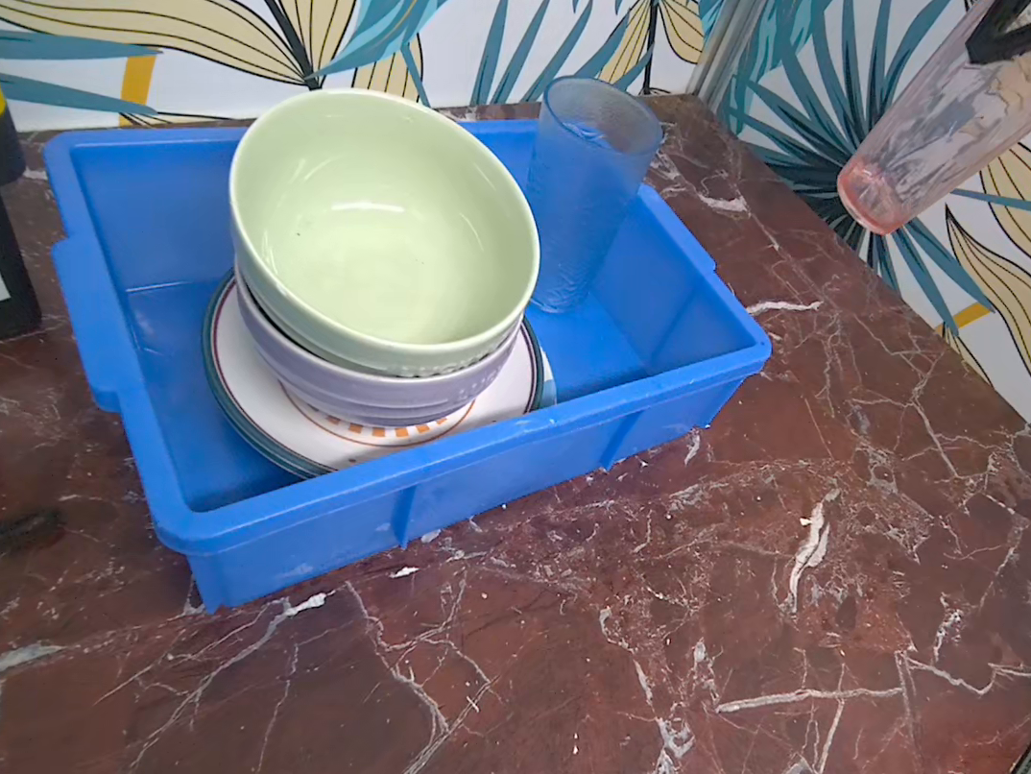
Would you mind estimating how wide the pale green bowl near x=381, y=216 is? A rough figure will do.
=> That'd be about 6 in.
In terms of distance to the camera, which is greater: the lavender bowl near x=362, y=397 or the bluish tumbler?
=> The bluish tumbler, it's more distant.
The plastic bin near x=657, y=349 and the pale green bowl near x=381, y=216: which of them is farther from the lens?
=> The plastic bin.
